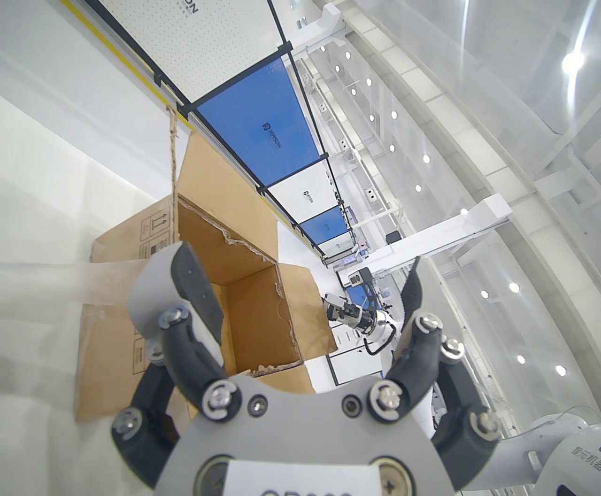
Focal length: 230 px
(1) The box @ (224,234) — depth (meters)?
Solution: 0.391
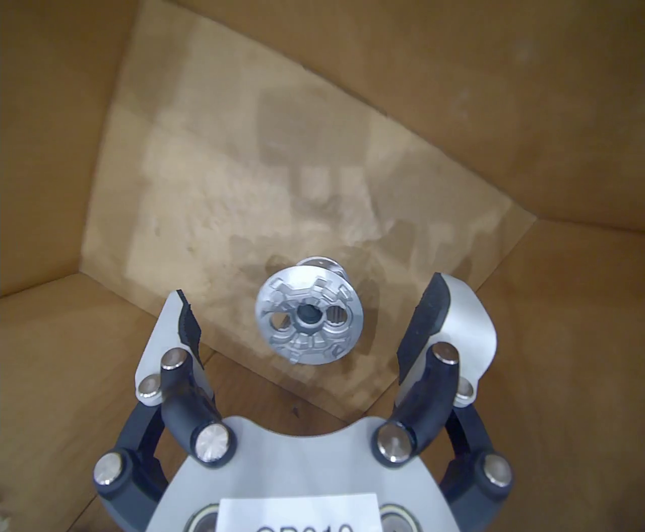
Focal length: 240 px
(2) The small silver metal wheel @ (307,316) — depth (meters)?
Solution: 0.139
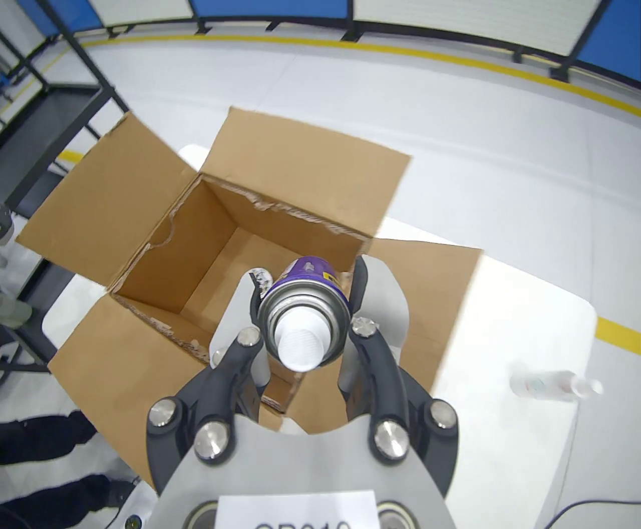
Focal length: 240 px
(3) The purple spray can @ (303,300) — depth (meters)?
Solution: 0.097
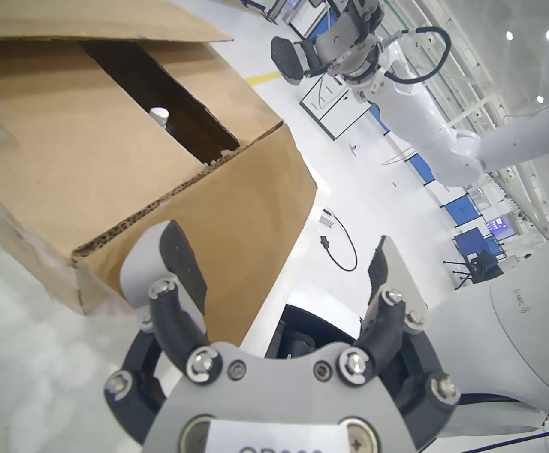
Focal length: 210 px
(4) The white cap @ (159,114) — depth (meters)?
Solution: 0.182
